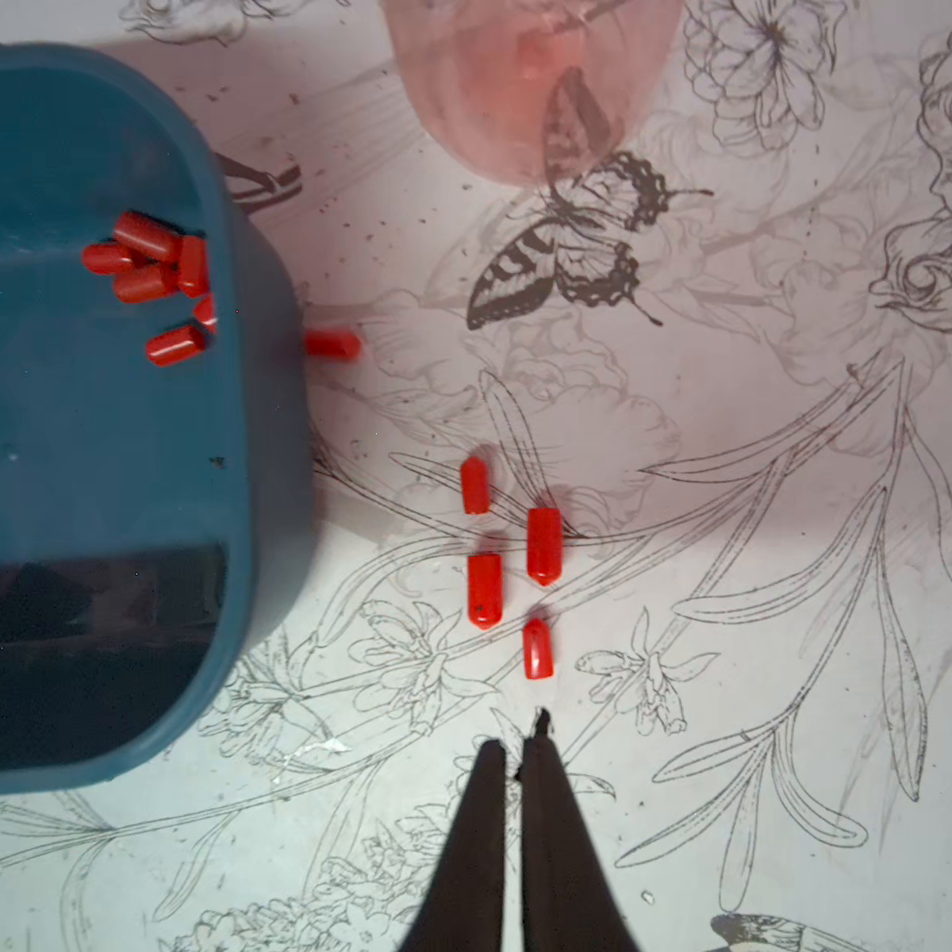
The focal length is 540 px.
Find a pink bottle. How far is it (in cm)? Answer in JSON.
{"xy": [520, 74], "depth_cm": 18.8}
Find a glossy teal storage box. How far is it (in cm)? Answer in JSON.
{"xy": [38, 507], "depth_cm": 19.0}
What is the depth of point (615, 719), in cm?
18.1
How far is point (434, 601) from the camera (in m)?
0.185
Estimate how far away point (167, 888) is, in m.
0.188
